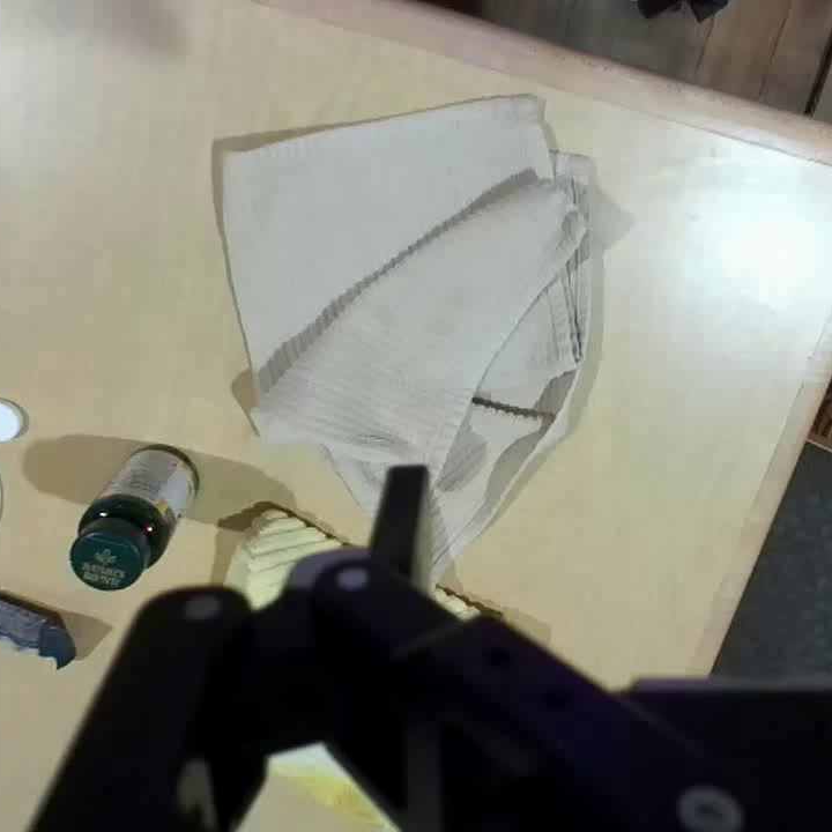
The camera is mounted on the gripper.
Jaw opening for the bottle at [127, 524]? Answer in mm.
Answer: 47 mm
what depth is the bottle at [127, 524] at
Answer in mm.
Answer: 479 mm
